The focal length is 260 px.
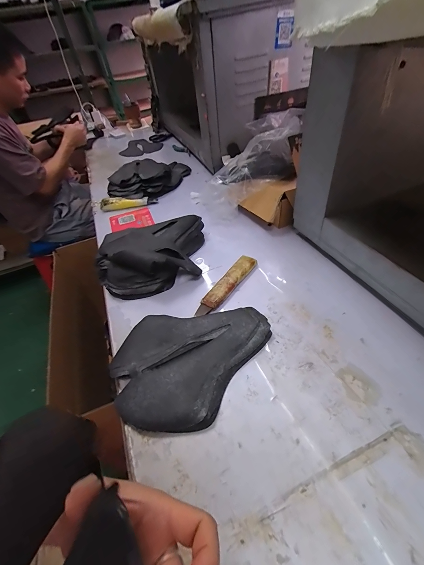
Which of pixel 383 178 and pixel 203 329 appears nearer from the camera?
pixel 203 329

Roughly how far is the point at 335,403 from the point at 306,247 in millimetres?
364

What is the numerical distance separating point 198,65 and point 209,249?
497 mm

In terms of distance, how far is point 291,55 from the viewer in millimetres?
743

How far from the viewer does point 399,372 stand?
0.375 meters

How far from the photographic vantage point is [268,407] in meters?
0.359

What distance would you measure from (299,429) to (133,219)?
2.252 feet

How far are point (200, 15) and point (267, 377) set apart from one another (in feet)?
2.652

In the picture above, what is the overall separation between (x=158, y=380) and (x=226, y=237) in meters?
0.422

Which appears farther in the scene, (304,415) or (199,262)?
(199,262)

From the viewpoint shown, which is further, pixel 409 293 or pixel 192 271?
pixel 192 271

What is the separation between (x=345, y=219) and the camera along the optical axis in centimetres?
53.2

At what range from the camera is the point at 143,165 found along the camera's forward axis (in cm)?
92.2

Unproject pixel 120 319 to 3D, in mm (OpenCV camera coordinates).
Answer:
(-179, 73, 508)

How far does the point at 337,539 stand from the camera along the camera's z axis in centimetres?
26.3

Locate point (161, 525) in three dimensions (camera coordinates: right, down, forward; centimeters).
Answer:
(-3.9, 18.6, 19.8)

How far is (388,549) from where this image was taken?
0.255 metres

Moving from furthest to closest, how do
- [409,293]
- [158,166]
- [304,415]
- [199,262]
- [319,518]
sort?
[158,166], [199,262], [409,293], [304,415], [319,518]

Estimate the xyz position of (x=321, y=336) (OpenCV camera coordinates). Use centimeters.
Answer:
(18.3, 8.9, 43.2)

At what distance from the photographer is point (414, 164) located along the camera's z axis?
535mm

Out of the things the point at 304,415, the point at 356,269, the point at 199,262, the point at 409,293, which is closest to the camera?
the point at 304,415

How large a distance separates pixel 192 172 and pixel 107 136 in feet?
2.484

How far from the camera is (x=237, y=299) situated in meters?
0.511
